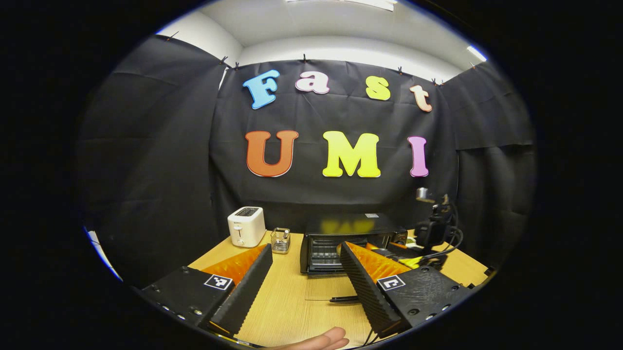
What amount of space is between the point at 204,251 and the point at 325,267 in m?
0.81

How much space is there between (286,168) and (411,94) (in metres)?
1.18

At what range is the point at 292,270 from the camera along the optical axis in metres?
0.47

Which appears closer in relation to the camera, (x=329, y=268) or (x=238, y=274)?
(x=238, y=274)

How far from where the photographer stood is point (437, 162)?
0.88 m

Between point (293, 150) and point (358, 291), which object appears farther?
point (293, 150)

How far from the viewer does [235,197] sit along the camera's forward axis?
2.944ft

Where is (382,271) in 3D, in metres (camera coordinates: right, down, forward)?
(0.051, 0.075, 0.082)

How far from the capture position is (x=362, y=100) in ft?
2.99

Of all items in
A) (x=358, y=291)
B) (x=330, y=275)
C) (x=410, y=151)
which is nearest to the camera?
(x=358, y=291)

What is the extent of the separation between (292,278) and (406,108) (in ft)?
4.34

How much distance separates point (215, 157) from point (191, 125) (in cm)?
29.7

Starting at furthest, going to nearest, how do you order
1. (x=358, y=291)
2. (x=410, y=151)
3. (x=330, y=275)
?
(x=410, y=151), (x=330, y=275), (x=358, y=291)

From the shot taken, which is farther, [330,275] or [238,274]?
[330,275]

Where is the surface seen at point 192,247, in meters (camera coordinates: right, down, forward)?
(-0.710, 0.477, 0.646)

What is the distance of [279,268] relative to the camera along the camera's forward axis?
0.47m

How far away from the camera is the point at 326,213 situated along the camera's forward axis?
2.898ft

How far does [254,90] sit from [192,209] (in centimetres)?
97.7

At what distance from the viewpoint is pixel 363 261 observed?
10.1 cm

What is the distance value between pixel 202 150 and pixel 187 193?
0.996 feet

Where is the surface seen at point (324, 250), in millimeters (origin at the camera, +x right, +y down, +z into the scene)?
(58, 327, 551)

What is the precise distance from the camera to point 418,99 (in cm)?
86.3

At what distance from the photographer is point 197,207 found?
0.74 meters
